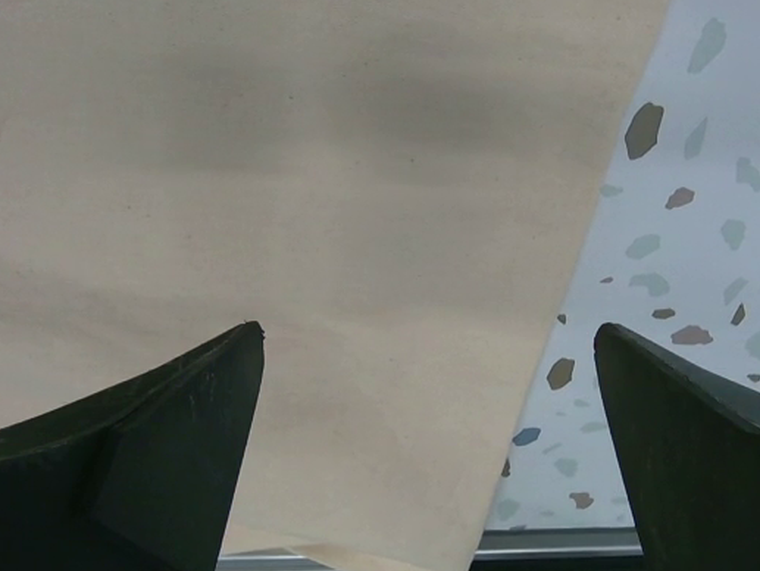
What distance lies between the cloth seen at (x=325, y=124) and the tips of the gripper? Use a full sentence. The cloth sits 82 millimetres from the gripper's fingertips.
